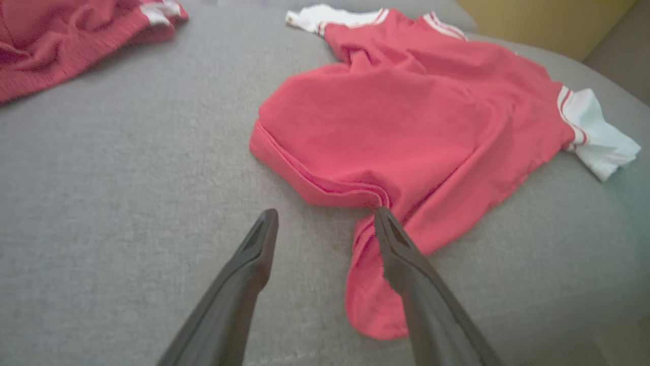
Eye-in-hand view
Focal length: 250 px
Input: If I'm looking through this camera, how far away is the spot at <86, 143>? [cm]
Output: 16
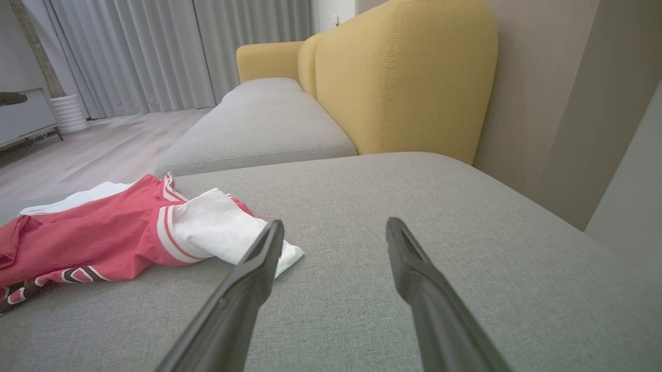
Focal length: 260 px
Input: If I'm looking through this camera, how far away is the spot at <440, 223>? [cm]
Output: 30
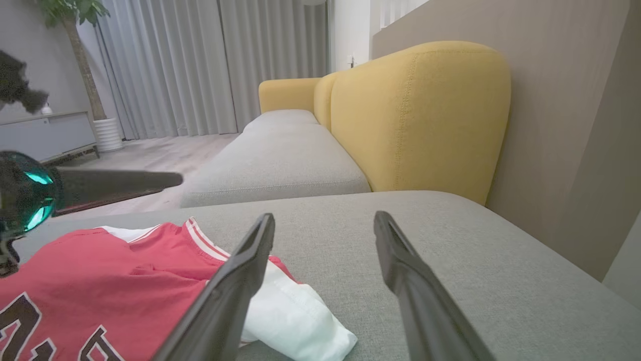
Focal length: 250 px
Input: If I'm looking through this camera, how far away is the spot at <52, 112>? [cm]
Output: 240
